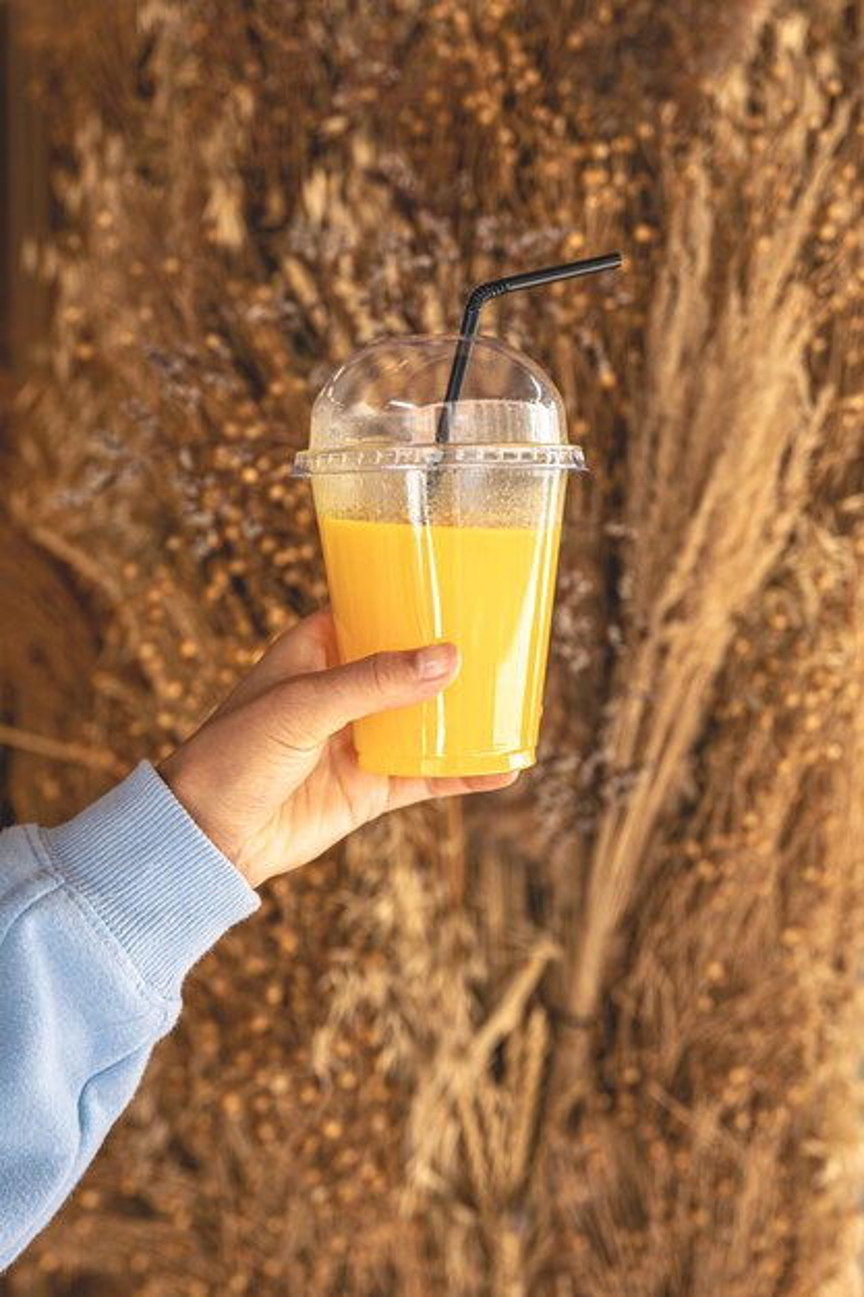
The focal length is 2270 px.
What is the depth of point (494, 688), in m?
0.80
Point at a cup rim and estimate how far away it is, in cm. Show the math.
Position in the image: (440, 456)
Edges: (293, 463), (583, 454)
Span in the image = sqrt((583 - 293)^2 + (463 - 454)^2) = 290 px
Physical span: about 9.9 cm
Distance from the camera = focal length * physical span / span in the image = 2270 * 9.9 / 290 = 77.5 cm
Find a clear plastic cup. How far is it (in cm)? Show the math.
Position in the image: (444, 539)
Edges: (427, 340), (465, 771)
Span in the image = sqrt((465 - 427)^2 + (771 - 340)^2) = 433 px
Physical span: about 15.1 cm
Distance from the camera = focal length * physical span / span in the image = 2270 * 15.1 / 433 = 79.2 cm
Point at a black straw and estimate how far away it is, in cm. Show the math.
Position in the image: (500, 291)
Edges: (436, 429), (620, 253)
Span in the image = sqrt((620 - 436)^2 + (429 - 253)^2) = 255 px
Physical span: about 8.8 cm
Distance from the camera = focal length * physical span / span in the image = 2270 * 8.8 / 255 = 78.3 cm
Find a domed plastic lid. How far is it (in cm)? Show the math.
Position in the image: (427, 425)
Edges: (313, 413), (562, 409)
Span in the image = sqrt((562 - 313)^2 + (413 - 409)^2) = 249 px
Physical span: about 8.8 cm
Distance from the camera = focal length * physical span / span in the image = 2270 * 8.8 / 249 = 80.2 cm
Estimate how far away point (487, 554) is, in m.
0.78
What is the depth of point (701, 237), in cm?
99.7
